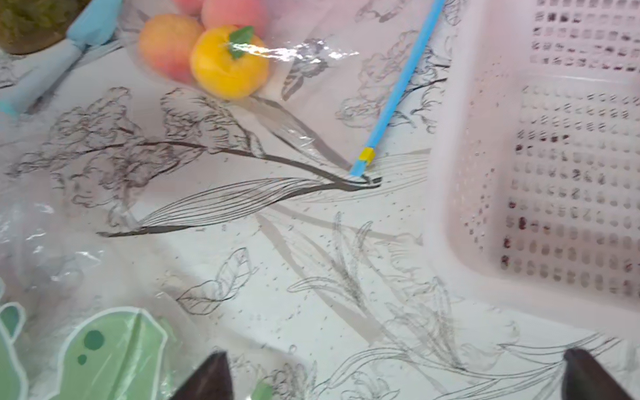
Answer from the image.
Of point (36, 175) and point (486, 373), the one with the larger depth is point (36, 175).
Between point (617, 59) and point (335, 12), the one that comes first in depth is point (617, 59).
Seen from the camera, point (166, 265) lies at a depth of forty-three centimetres.
The estimated depth of point (536, 345) from the camera is thirty-one centimetres.
Seen from the camera, point (562, 126) lies at a depth of thirty-six centimetres.
